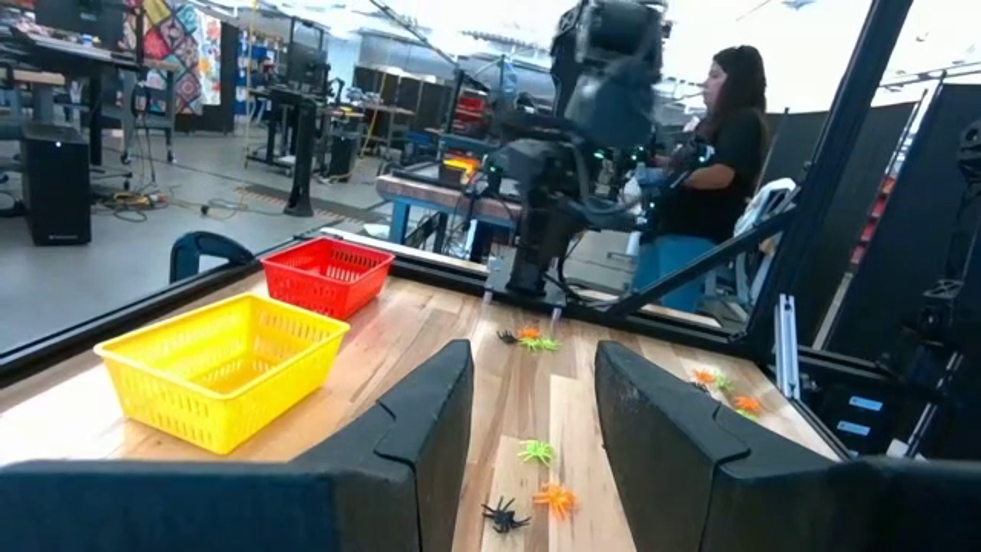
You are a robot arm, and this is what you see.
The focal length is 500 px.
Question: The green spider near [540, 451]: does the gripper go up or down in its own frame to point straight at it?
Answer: Go down.

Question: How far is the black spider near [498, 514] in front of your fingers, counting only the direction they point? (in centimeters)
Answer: 17.3 centimeters in the pointing direction.

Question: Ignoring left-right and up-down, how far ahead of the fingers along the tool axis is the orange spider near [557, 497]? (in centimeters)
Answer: Roughly 20.0 centimeters.

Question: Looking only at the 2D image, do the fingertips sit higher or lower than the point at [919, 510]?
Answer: In the 2D image, the fingertips appear higher than the point at [919, 510].

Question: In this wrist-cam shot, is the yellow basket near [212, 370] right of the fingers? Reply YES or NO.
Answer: NO

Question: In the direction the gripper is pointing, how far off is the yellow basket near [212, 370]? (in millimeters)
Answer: I'd say 277 millimeters.

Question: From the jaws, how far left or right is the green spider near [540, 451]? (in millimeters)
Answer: About 29 millimeters right.

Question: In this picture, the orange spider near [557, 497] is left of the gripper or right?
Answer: Looks like right.

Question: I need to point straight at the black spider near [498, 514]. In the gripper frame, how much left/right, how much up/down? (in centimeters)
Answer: It's 0.7 centimeters left and 21.7 centimeters down.

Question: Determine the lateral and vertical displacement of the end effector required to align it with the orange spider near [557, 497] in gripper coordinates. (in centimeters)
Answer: Go 3.7 centimeters right and 22.7 centimeters down.

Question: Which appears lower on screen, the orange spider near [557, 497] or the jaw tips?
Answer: The orange spider near [557, 497] is lower in the camera image.

